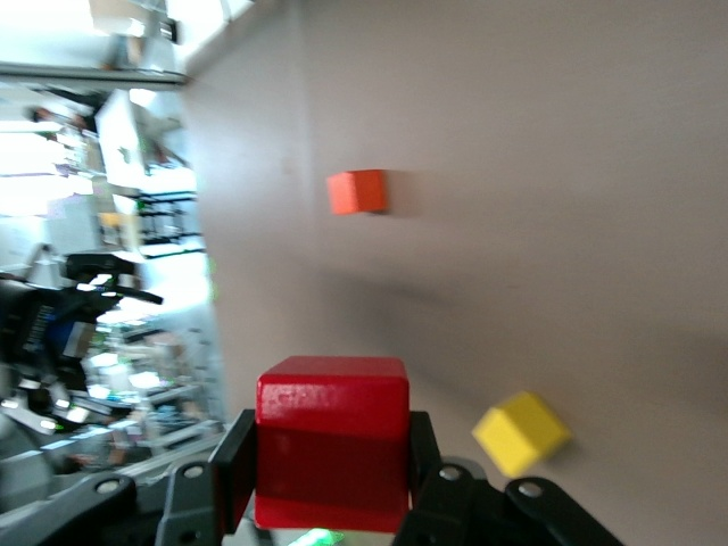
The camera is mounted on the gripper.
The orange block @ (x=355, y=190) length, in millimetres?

71 mm

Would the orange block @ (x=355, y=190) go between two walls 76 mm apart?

yes

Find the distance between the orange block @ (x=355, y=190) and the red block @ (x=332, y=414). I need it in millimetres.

415 mm

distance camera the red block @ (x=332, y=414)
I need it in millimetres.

144 mm

